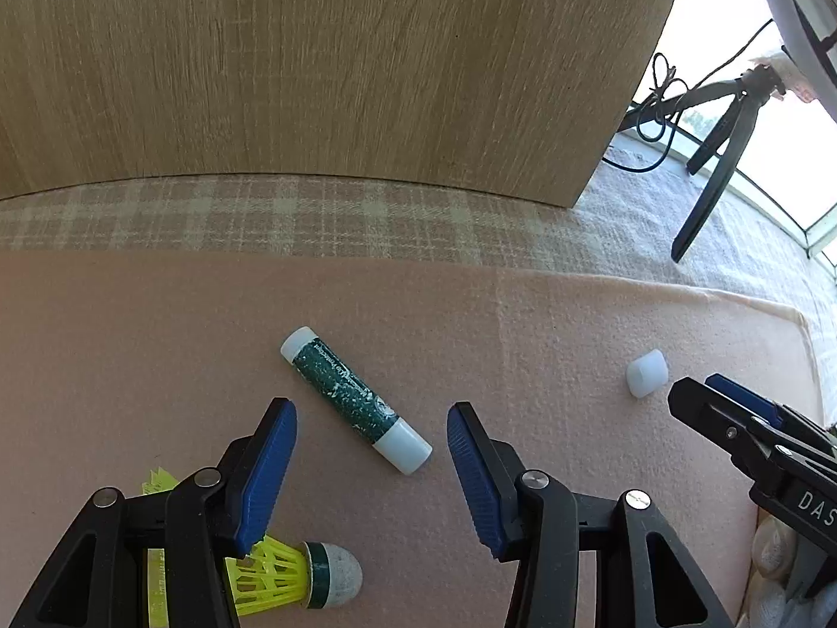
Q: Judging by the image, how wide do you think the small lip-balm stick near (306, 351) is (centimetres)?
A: 1.5 cm
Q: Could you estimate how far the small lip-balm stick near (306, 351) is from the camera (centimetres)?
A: 13.7 cm
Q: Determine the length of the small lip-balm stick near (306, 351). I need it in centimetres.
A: 7.0 cm
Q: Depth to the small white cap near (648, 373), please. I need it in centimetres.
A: 15.6 cm
